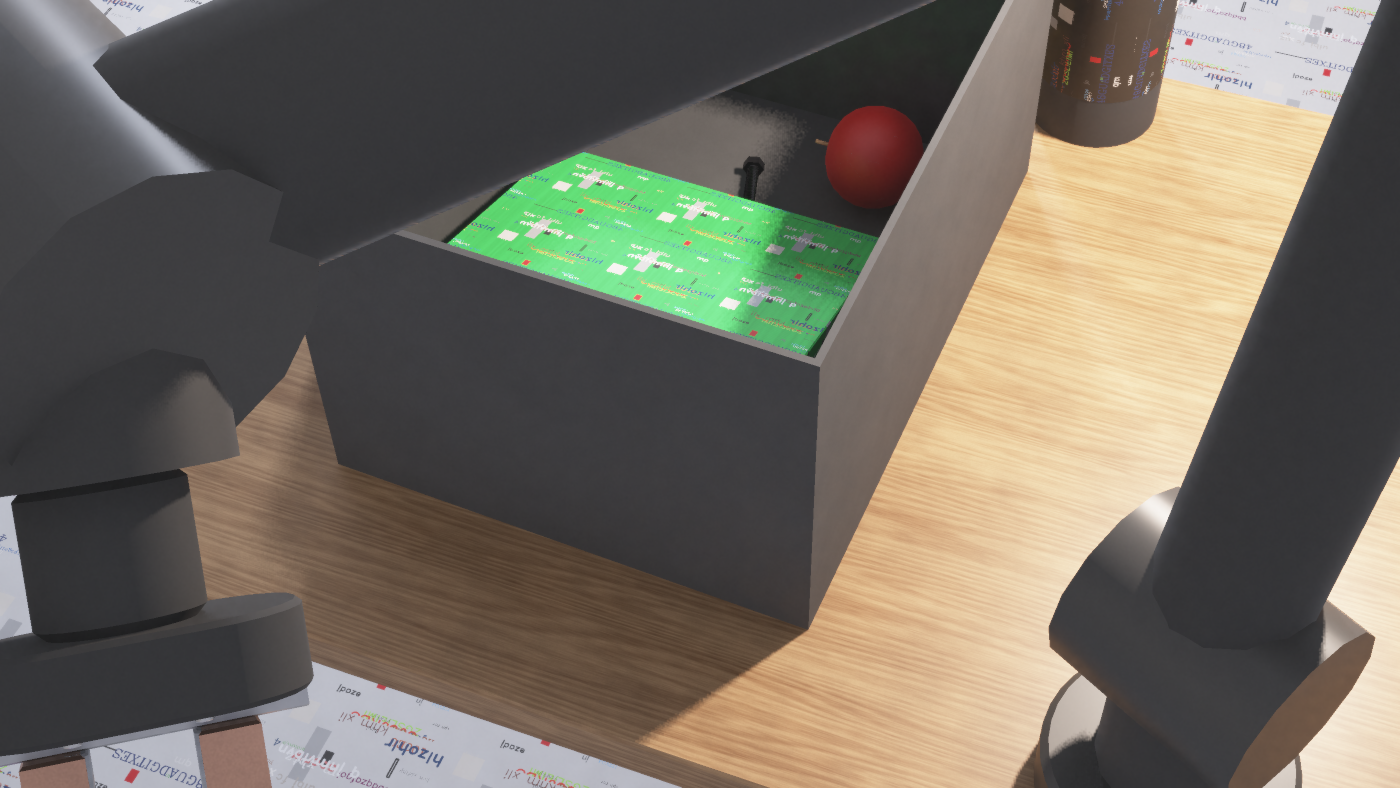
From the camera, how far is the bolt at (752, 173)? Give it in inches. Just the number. 50.9
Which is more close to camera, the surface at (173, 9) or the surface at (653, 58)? surface at (653, 58)
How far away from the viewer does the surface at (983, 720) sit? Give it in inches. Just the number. 40.7
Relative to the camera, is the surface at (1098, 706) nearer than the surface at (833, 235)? Yes.
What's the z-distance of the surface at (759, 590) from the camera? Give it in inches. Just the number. 41.9
